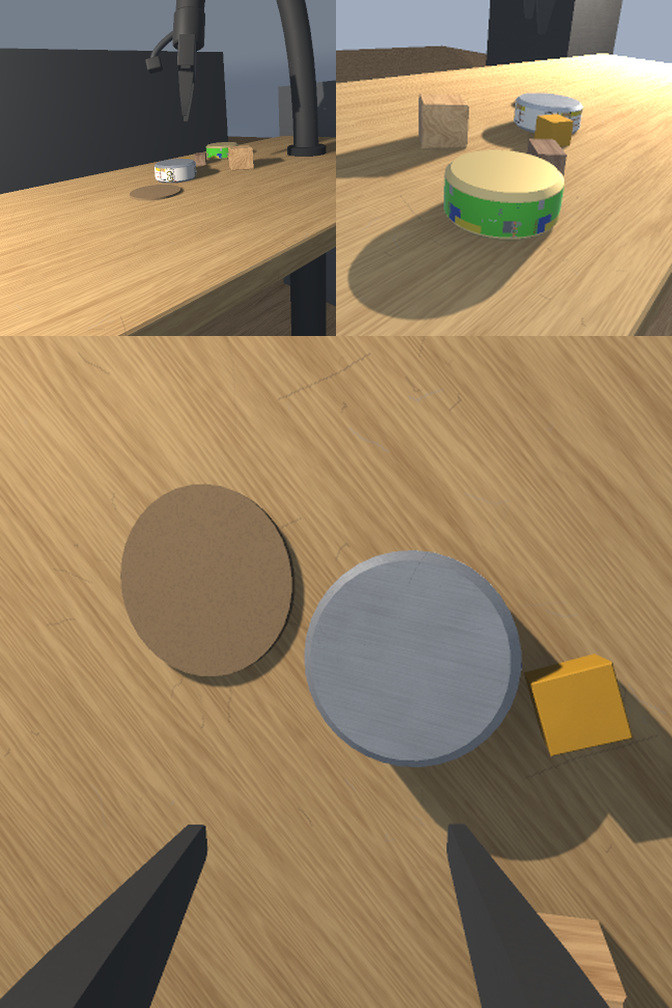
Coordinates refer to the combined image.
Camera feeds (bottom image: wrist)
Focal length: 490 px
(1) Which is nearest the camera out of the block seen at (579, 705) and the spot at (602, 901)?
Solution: The block seen at (579, 705) is closest.
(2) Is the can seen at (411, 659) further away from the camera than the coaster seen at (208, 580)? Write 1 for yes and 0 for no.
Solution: 0
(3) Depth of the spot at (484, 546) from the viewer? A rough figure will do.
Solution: About 20 centimetres from the camera.
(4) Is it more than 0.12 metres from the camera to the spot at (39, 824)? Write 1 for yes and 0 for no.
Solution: 1
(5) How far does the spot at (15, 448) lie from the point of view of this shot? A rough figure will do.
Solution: The camera is 26 centimetres from the spot at (15, 448).
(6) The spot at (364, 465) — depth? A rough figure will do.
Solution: Looks like 21 centimetres.
